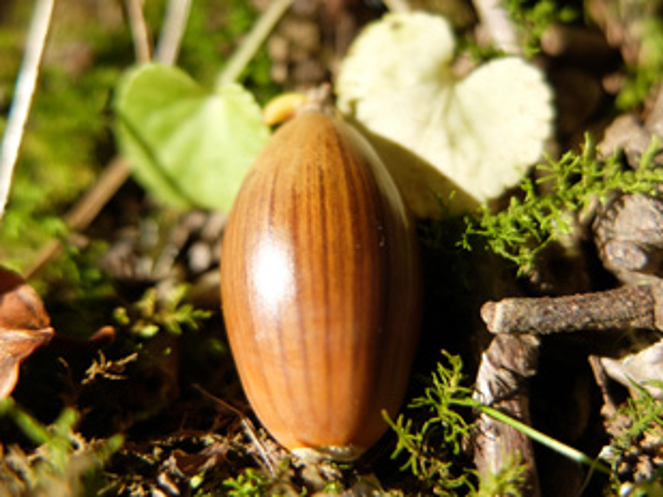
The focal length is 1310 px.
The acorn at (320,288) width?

0.5 in

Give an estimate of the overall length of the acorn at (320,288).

0.8 in

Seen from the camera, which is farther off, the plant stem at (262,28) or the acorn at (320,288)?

The plant stem

